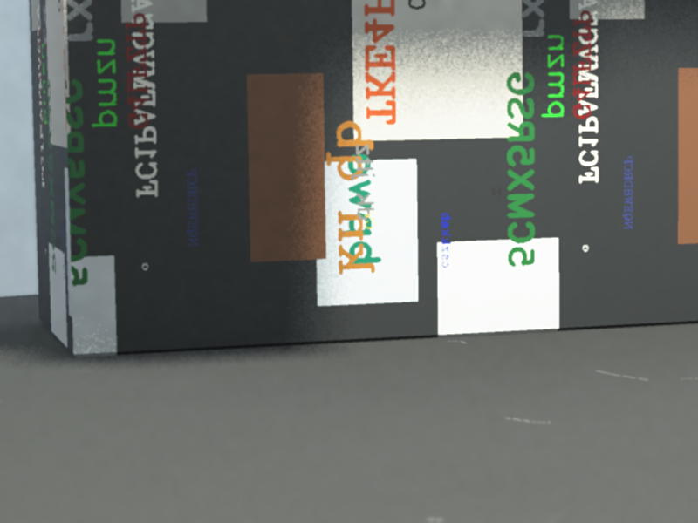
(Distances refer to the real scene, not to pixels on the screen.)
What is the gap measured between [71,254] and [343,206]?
0.057m

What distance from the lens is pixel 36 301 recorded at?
479 millimetres

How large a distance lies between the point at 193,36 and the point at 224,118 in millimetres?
18

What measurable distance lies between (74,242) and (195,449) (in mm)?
104

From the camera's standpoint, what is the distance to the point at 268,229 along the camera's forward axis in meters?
0.387

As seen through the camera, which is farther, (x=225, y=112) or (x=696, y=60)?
(x=696, y=60)

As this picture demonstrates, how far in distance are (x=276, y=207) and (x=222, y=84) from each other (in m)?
0.028

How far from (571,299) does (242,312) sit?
2.88 inches

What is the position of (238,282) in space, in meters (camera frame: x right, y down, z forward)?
(-0.023, 0.004, 0.386)

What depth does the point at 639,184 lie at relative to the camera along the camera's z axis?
1.341 feet

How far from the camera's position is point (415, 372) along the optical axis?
0.354m

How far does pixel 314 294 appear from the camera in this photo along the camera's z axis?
39.1 centimetres

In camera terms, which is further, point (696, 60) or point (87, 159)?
point (696, 60)

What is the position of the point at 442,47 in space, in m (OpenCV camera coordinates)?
(0.020, -0.045, 0.394)

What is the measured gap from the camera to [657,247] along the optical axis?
0.411 metres

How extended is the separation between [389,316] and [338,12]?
0.065 metres

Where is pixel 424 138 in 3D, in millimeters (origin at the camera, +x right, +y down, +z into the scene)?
(16, -26, 394)

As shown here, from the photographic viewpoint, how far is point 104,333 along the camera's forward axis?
1.246 ft

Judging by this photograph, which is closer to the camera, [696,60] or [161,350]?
[161,350]

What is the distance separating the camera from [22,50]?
2.912 metres

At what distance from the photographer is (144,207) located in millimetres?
380
